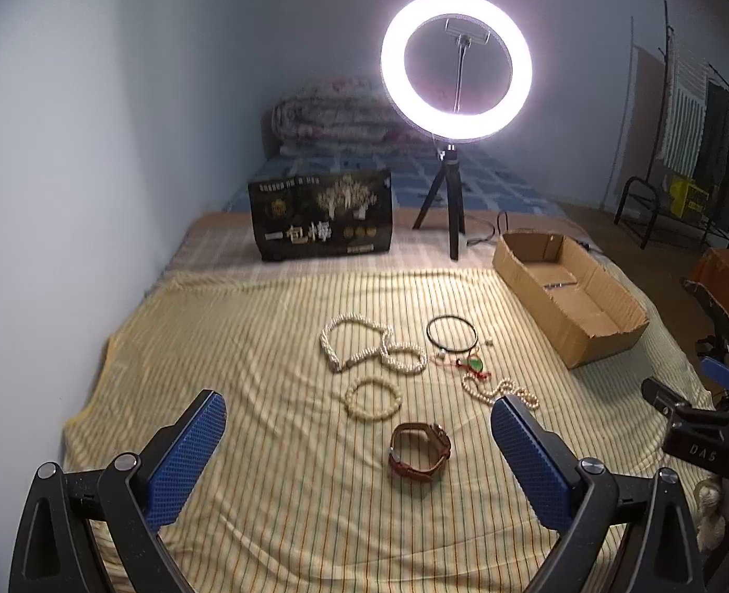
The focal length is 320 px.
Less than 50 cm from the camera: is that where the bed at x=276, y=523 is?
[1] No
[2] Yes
2
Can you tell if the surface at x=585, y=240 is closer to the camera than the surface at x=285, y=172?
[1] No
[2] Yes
2
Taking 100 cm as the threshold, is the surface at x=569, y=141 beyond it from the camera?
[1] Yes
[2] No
1
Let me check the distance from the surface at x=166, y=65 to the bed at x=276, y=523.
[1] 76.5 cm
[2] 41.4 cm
1
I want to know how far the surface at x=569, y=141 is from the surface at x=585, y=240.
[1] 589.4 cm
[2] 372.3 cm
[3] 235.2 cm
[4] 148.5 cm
4
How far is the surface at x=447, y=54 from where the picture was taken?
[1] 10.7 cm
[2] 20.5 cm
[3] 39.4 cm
3
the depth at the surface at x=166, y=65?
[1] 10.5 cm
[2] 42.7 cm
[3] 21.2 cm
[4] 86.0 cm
2
